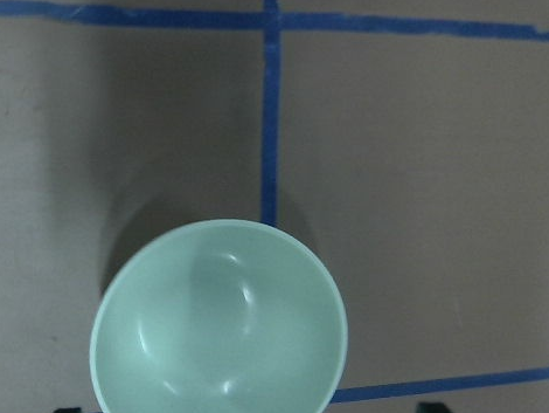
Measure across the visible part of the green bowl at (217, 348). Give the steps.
Real size ≈ 13.6 cm
Opposite edges: (90, 345), (346, 345)
Apparent size = 346 - 90 = 256 px
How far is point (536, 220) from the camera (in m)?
0.370
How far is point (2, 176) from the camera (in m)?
0.291
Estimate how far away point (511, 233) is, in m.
0.367
